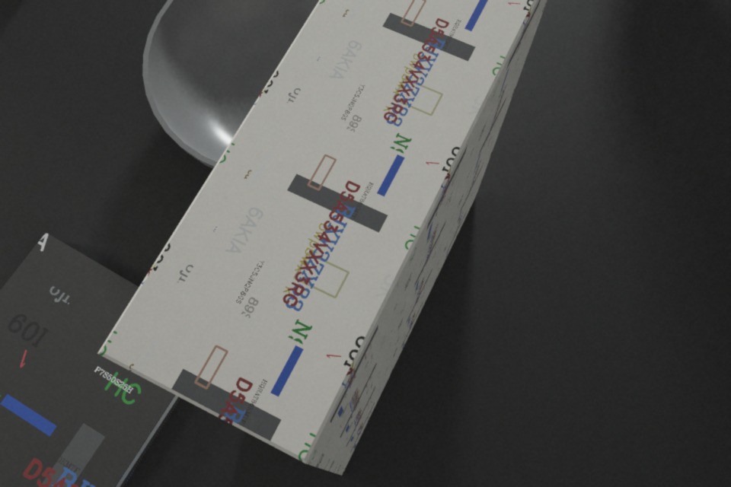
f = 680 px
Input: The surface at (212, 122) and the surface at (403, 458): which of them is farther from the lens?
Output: The surface at (212, 122)
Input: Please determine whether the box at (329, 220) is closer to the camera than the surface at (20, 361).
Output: Yes
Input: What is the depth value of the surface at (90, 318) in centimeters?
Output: 36.7 cm
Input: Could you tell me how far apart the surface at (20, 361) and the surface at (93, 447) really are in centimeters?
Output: 6.2 cm
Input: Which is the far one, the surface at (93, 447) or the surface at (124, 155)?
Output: The surface at (124, 155)
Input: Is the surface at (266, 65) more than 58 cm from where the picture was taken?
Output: No
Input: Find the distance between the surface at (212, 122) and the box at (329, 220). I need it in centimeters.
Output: 26.0 cm
